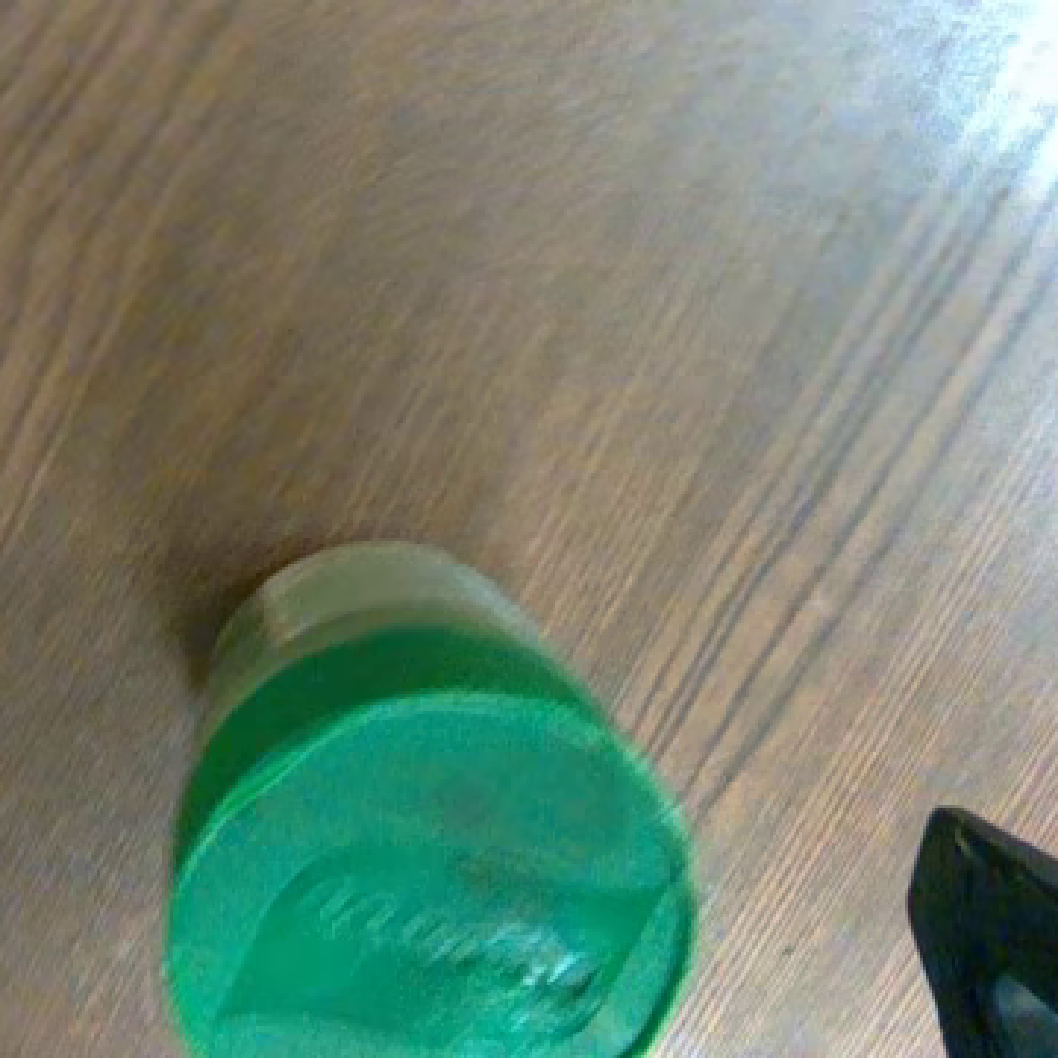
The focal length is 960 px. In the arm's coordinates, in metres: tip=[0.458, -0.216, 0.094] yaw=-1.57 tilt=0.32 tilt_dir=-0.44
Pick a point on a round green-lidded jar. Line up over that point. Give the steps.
Round green-lidded jar: at (433, 894)
Where the gripper would land: (419, 804)
Gap right in the picture ≈ 0.002 m
Gap up in the picture ≈ -0.012 m
Picture right, in the arm's axes = (cos(yaw), sin(yaw)) = (cos(-1.57), sin(-1.57)) = (0.001, -1.000)
Picture up, in the arm's axes = (-sin(yaw), cos(yaw)) = (1.000, 0.001)
Move = gap right * picture right + gap up * picture up = 0.002 * (0.001, -1.000) + (-0.012) * (1.000, 0.001) = (-0.012, -0.002) m
Target = tip + move = (0.458, -0.216) + (-0.012, -0.002) = (0.446, -0.218) m
Distance to move = sqrt((-0.012)^2 + (-0.002)^2) = 0.012 m
Lined up before moving (within 0.02 m)? 0.012 < 0.02, so yes
